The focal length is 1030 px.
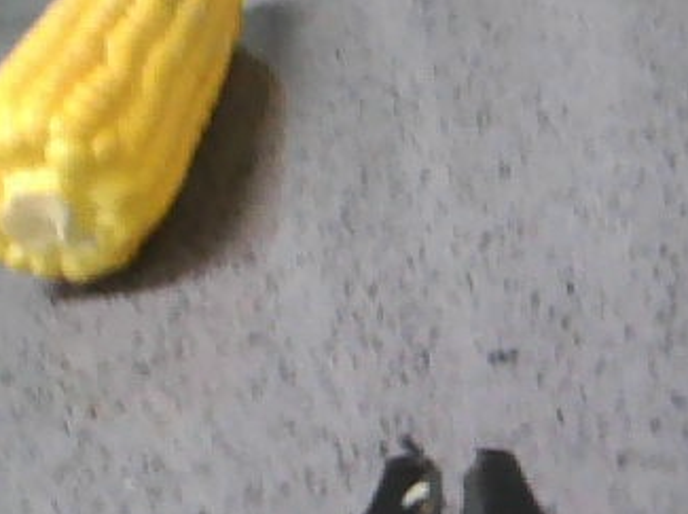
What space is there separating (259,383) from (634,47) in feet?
0.494

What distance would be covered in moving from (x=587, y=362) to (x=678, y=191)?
0.057m

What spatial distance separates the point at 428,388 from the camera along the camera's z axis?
199 millimetres

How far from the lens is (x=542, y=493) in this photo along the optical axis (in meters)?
0.172

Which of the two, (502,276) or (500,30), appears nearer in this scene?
(502,276)

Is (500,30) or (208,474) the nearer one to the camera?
(208,474)

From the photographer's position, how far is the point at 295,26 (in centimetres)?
35.7

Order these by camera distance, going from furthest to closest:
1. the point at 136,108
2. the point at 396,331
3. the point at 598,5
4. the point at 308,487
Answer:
the point at 598,5 > the point at 136,108 > the point at 396,331 > the point at 308,487

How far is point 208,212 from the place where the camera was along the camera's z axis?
272mm

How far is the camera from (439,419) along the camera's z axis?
19.1 cm

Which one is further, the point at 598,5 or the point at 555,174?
the point at 598,5

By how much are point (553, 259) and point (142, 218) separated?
0.307 feet

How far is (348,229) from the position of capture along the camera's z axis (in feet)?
0.819

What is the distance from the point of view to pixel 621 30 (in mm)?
298

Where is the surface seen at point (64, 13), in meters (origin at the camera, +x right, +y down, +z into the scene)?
(-0.069, -0.061, 0.266)

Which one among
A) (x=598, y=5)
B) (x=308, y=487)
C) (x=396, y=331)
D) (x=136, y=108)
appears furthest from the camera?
(x=598, y=5)

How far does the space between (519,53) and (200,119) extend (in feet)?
0.316

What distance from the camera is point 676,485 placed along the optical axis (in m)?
0.166

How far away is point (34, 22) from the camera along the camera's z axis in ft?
1.382

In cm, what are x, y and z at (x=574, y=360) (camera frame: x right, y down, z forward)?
(4.4, 2.0, 19.4)

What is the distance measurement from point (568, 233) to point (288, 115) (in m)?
0.109

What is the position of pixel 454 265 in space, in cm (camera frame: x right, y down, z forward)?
(2.4, 0.2, 22.8)

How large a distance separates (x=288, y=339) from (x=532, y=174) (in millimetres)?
74
